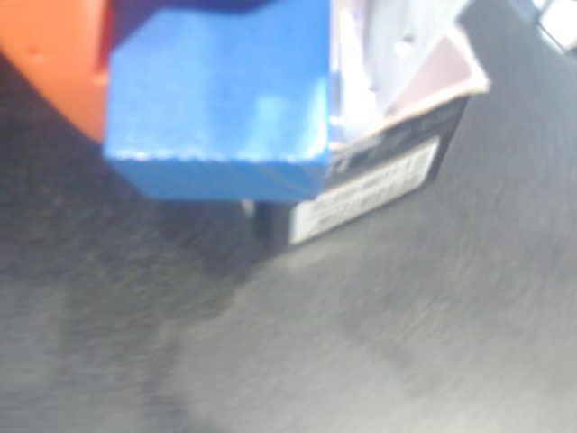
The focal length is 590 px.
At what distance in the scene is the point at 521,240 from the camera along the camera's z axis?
0.611ft

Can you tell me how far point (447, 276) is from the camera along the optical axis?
181mm

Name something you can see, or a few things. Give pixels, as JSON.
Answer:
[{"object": "box", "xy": [388, 176]}, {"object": "blue cube", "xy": [216, 98]}]

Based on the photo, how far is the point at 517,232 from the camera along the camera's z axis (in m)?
0.187

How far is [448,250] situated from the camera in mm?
185

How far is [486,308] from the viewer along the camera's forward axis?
176mm

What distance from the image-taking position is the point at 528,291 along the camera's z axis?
0.179m
